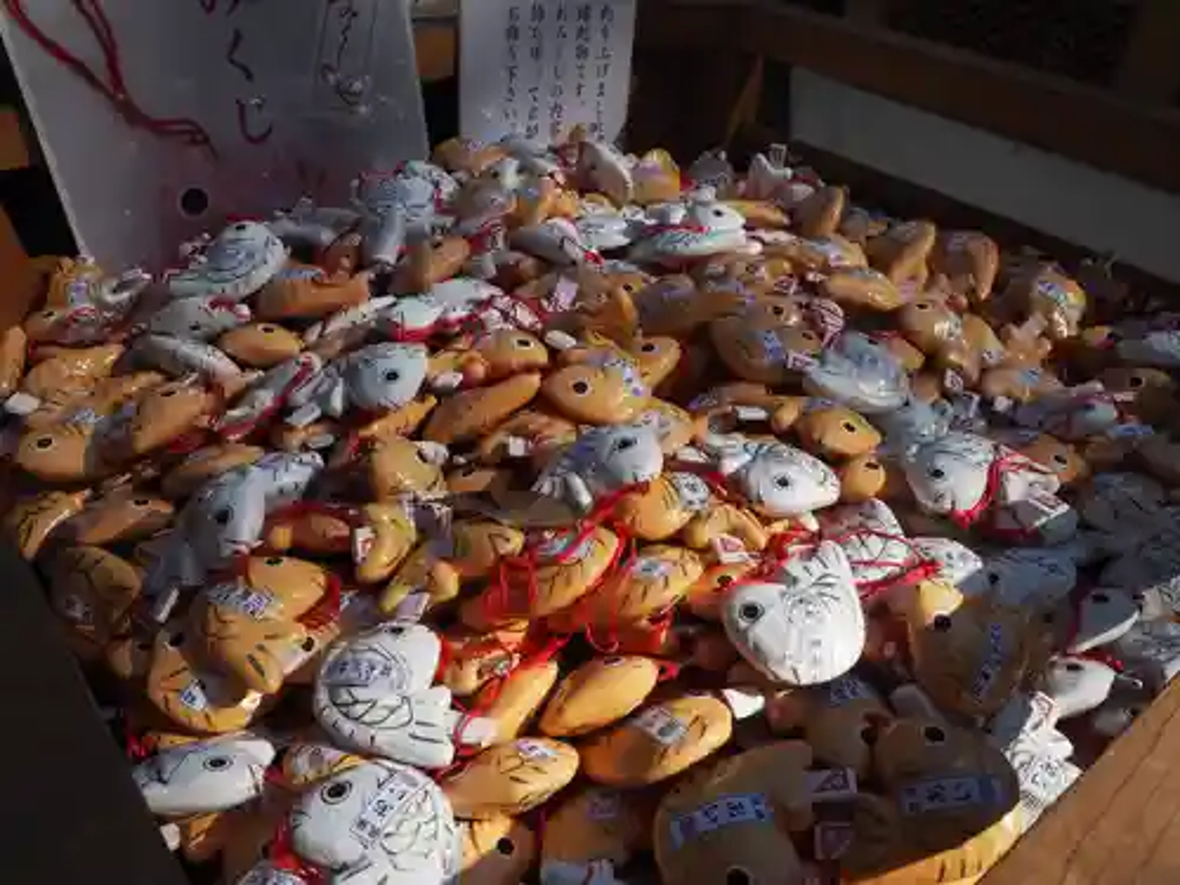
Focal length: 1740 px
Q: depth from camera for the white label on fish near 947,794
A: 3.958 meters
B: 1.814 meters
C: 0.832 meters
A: C
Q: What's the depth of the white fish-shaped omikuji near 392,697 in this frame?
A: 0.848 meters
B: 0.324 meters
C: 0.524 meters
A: A
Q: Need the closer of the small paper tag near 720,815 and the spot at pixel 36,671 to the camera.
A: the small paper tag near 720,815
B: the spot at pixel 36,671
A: B
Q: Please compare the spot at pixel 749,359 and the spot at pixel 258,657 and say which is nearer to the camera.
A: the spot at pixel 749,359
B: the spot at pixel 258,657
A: B
